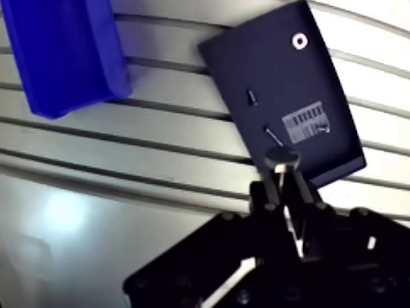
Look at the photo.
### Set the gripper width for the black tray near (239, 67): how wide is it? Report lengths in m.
Around 0.129 metres

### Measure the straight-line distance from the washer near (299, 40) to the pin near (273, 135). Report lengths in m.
Around 0.113 metres

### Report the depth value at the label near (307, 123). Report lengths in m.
Around 0.372 metres

